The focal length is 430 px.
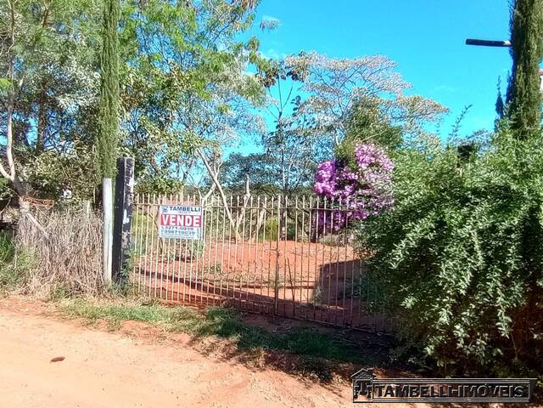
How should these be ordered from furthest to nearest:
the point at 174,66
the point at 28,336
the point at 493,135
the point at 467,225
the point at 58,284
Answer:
the point at 174,66, the point at 58,284, the point at 28,336, the point at 493,135, the point at 467,225

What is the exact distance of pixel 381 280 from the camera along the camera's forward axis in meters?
4.67

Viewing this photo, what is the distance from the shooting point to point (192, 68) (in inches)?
539

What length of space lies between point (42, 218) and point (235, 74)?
881 cm

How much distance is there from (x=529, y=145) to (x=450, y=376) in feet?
8.00

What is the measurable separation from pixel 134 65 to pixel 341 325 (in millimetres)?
9537

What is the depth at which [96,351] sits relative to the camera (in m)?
5.52

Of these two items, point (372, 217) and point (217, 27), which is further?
point (217, 27)

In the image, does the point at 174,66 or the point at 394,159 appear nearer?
the point at 394,159

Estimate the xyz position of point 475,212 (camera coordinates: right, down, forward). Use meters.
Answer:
(1.84, 0.08, 3.93)

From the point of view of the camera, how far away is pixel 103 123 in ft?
27.8

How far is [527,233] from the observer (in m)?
3.85

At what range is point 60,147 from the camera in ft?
37.1

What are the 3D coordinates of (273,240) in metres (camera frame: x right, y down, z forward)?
(0.04, 0.72, 8.67)

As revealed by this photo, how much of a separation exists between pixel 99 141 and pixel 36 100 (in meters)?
4.21

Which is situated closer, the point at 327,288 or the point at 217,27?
the point at 327,288

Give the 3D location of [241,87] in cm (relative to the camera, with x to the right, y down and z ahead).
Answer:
(-107, -413, 1539)

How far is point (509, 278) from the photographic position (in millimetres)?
3895

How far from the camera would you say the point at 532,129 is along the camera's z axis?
523 cm

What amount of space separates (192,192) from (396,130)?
10.4m

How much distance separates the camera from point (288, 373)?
15.8 feet

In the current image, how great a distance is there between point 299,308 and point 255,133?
1400 cm

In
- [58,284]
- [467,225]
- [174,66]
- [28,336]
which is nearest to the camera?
[467,225]
